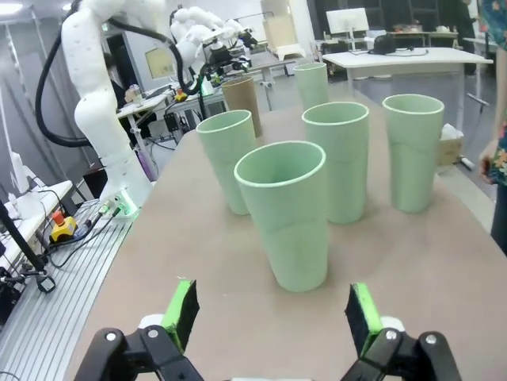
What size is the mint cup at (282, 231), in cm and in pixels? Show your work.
Real size ≈ 16.8 cm
Edge pixels: (279, 143), (284, 287)
Apparent size = sqrt((284 - 279)^2 + (287 - 143)^2) = 144 px
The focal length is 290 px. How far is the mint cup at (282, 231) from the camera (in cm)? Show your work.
Distance = focal length * real size / apparent size = 290 * 16.8 / 144 = 33.8 cm
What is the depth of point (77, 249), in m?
0.784
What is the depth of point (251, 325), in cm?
30.6
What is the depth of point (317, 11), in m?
4.618
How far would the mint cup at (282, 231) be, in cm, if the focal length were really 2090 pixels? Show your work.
Distance = focal length * real size / apparent size = 2090 * 16.8 / 144 = 243.8 cm
